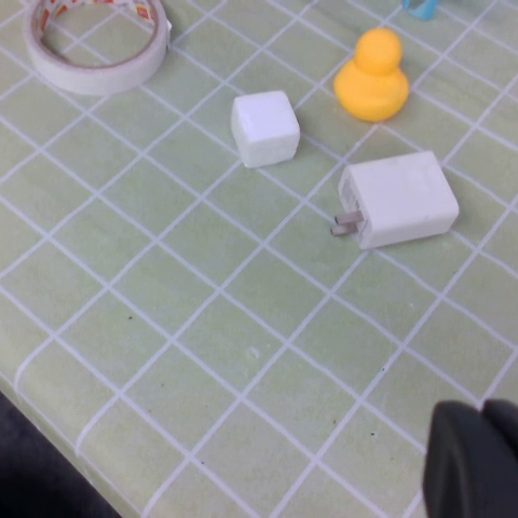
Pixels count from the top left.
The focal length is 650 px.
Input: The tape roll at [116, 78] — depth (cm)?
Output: It's 42.3 centimetres away.
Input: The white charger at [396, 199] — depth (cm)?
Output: It's 37.0 centimetres away.
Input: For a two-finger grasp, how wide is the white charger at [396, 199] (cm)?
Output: 6.0 centimetres, roughly.
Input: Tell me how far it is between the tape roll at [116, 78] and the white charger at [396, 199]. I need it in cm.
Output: My estimate is 19.4 centimetres.
